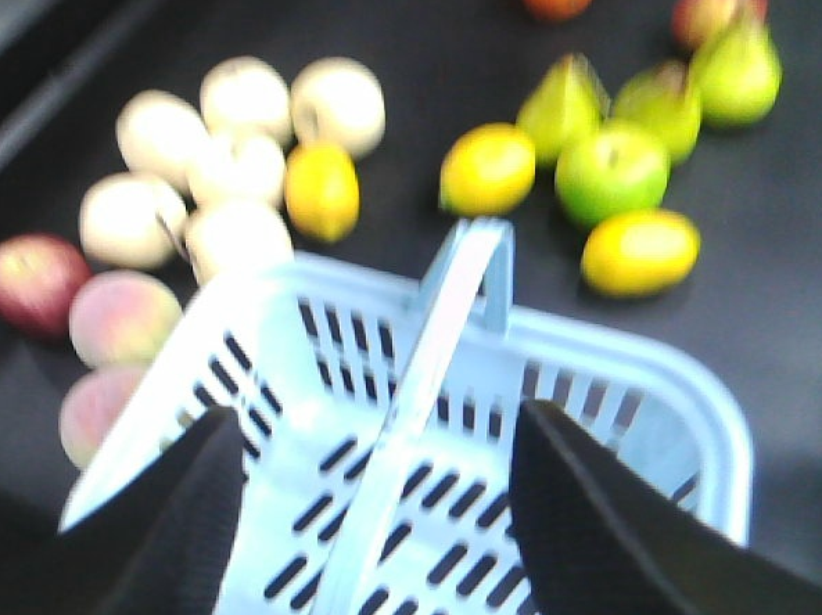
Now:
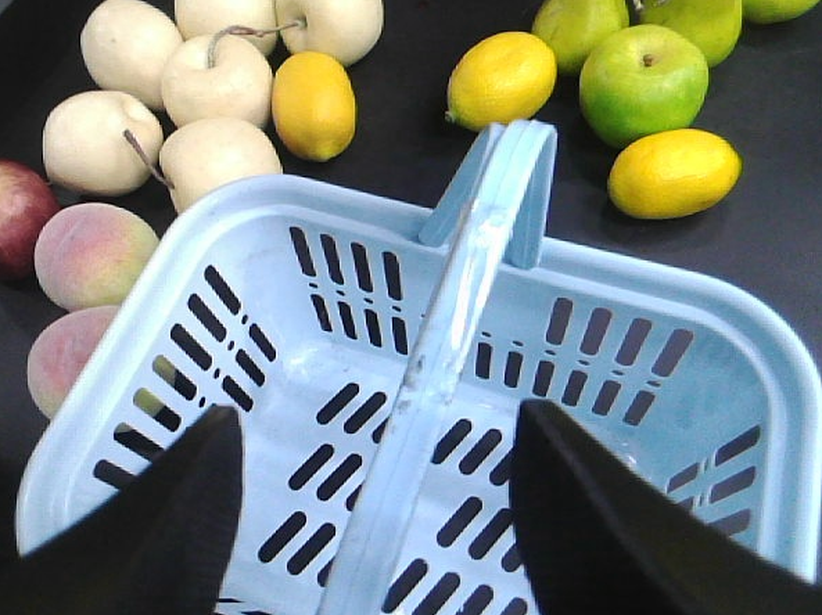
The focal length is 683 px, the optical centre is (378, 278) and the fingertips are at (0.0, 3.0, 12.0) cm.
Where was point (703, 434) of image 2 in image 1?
[659, 480]
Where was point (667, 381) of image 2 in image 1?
[628, 431]
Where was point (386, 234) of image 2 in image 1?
[380, 308]
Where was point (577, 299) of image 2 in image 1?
[543, 362]
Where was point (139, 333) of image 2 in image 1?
[164, 389]
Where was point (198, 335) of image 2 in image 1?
[216, 392]
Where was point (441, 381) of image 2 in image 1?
[412, 425]
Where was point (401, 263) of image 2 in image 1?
[393, 332]
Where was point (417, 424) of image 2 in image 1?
[393, 460]
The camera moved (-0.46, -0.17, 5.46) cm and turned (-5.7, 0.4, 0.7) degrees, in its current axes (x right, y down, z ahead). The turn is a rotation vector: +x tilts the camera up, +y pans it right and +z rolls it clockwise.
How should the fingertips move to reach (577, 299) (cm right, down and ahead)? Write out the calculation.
In image 1: (543, 362)
Lens distortion: small
Without the rotation = (543, 362) rotated by (5.7, -0.4, -0.7) degrees = (537, 292)
Parallax in x = 537 − 577 = -40 px
Pixels from centre = 537 − 378 = 159 px
Depth = (focal length × move right − pixels from centre × move ahead) ÷ parallax = (683 × (-0.46) − 159 × 5.46) ÷ (-40) = (-314.18 − 868.14) ÷ (-40) = -1182.32 ÷ (-40) = 29.6 cm
Right of the camera = (x − centre x) × depth ÷ focal length = (577 − 378) × 29.6 ÷ 683 = 8.6 cm
Down from the camera = (y − centre y) × depth ÷ focal length = (299 − 278) × 29.6 ÷ 683 = 0.9 cm
From the fingertips = (right, down, depth) − fingertips = (8.6, 0.9, 29.6) − (0.0, 3.0, 12.0) = (8.6, -2.1, 17.6) cm
Between the fingers? no
